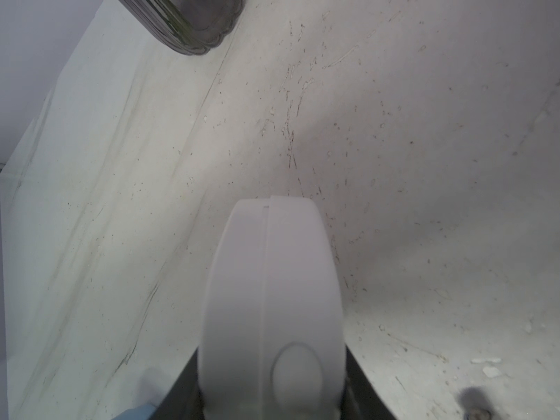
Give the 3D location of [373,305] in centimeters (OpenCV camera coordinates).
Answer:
(5.5, 5.2, 14.0)

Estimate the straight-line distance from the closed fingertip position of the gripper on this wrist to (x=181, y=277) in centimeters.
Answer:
14.9

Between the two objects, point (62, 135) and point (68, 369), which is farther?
point (62, 135)

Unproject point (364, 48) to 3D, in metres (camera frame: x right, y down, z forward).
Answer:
(0.054, -0.098, 0.153)

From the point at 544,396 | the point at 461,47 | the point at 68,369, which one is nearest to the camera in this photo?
the point at 544,396

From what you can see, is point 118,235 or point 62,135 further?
point 62,135

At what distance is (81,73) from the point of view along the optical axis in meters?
0.345

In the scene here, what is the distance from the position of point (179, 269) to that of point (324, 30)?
0.714ft

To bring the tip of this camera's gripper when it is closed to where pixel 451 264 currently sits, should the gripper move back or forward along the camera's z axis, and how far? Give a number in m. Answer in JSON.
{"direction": "forward", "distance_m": 0.029}

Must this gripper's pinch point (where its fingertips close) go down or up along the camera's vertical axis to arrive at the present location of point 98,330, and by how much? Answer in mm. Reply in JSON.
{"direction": "down", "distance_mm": 84}

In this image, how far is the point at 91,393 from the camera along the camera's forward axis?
0.272 metres

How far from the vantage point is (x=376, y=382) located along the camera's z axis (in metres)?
0.137

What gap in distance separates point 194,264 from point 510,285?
0.681 feet

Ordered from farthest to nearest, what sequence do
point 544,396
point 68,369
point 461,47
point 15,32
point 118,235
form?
point 15,32 → point 68,369 → point 118,235 → point 461,47 → point 544,396

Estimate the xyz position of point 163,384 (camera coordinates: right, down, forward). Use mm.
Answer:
(-108, 151, 216)

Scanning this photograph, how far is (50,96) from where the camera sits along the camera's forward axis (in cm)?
39.7

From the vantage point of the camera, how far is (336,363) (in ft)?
0.205

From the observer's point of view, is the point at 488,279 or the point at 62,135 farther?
the point at 62,135

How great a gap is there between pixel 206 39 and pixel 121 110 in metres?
0.157

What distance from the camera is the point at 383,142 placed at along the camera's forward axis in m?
0.144

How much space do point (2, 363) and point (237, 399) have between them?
0.648 metres

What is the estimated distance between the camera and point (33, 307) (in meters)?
0.372

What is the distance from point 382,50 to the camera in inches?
5.82

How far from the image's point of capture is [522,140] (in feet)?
0.378

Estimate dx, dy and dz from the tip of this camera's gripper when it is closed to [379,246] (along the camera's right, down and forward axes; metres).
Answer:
(0.061, -0.029, 0.045)

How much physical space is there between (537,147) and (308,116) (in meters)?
0.120

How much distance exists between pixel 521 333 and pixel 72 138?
0.507 metres
